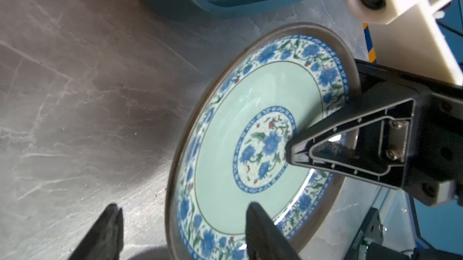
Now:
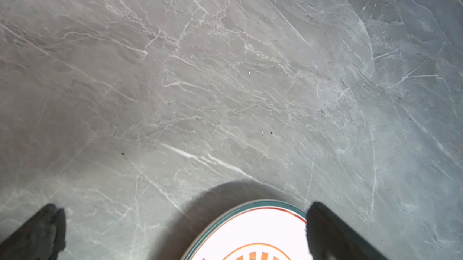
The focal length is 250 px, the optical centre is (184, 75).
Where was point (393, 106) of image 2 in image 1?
hidden
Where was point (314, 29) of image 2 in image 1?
[209, 53]
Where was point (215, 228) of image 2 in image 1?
out of view
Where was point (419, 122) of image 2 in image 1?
hidden
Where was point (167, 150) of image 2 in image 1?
out of view
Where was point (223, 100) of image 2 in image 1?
[105, 179]
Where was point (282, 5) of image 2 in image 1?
[171, 36]
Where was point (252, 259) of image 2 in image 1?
out of view
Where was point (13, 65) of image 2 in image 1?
out of view
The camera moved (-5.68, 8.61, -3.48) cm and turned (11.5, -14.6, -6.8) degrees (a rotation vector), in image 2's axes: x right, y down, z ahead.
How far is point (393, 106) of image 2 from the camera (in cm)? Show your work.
Match in image 1: hidden, so can't triangulate
Estimated depth ≈ 31.6 cm
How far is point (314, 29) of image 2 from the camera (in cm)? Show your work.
Match in image 1: (209, 53)
Lens distortion: small
Corrected for the turn = (209, 53) rotated by (-11.5, 14.6, 6.8) degrees = (276, 111)
Shift in y = 111 − 29 = 82 px
Pixels from centre = 111 − 75 = 36 px
Depth = (focal length × move down − pixels from centre × move ahead) ÷ shift = (250 × 8.61 − 36 × (-3.48)) ÷ 82 = (2152.5 − (-125.28)) ÷ 82 = 2277.78 ÷ 82 = 27.8 cm
